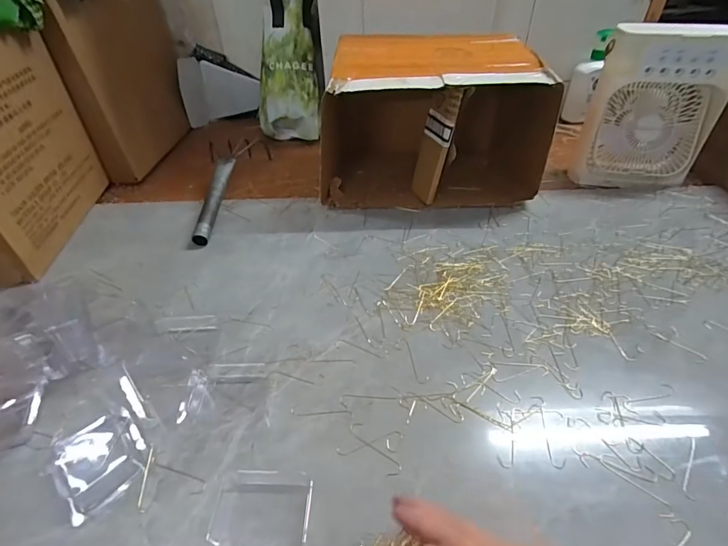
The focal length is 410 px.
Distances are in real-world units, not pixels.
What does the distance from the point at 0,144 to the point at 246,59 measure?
1.900 ft

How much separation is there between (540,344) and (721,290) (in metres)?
0.285

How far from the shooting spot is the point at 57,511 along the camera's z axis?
0.359 meters

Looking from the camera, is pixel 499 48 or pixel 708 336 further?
pixel 499 48

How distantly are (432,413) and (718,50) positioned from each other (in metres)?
0.682

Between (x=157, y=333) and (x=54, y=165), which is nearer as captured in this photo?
(x=157, y=333)

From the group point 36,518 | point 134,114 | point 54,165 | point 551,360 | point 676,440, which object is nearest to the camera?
point 36,518

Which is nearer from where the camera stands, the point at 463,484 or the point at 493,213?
the point at 463,484

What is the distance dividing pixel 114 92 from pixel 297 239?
1.463ft

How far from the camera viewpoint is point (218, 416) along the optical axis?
425mm

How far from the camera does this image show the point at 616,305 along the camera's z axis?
0.528m

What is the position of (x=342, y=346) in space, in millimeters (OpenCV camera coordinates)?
(-25, 86, 485)

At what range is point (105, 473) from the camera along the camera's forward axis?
38.1 centimetres

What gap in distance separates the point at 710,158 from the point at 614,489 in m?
0.726

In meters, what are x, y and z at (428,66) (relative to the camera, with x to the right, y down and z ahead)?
(0.101, -0.323, 0.641)

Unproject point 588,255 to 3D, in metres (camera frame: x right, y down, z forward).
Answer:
(0.328, -0.026, 0.601)

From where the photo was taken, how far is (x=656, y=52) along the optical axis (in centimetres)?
62.2

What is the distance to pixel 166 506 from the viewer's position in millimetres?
364

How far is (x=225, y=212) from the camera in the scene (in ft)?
2.309

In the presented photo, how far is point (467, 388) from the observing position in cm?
43.8

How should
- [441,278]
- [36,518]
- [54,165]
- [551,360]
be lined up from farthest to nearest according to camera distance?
[54,165], [441,278], [551,360], [36,518]

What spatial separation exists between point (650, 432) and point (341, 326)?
33.5 cm

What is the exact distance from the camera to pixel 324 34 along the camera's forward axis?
2.708ft
